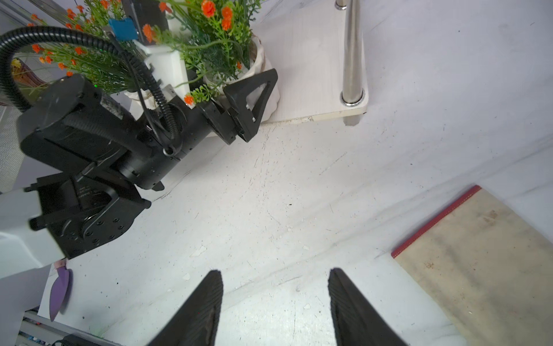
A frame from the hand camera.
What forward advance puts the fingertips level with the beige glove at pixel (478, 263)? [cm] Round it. 9
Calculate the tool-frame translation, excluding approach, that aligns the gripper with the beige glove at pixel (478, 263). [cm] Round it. right 23, then down 10
